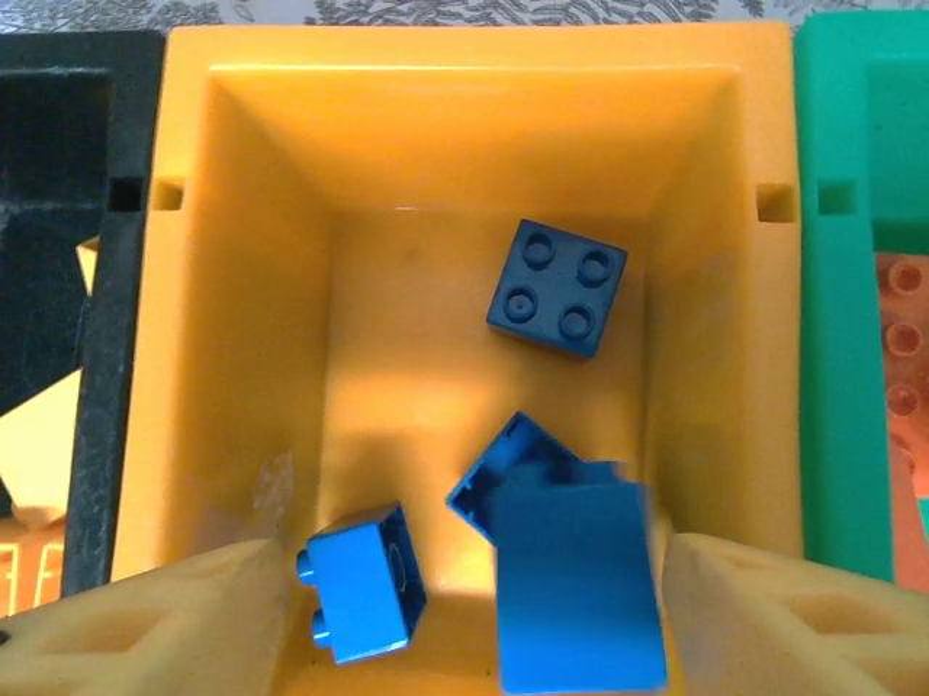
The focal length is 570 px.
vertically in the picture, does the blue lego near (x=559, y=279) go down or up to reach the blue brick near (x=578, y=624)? Down.
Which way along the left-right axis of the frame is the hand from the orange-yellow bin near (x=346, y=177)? Right.
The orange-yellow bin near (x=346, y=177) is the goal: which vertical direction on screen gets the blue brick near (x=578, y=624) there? Up.
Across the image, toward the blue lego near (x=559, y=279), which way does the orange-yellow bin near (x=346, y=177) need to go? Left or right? Right.
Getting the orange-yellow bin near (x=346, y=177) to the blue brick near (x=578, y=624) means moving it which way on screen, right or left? Right.
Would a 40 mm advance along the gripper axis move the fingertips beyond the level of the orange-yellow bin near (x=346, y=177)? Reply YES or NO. NO.
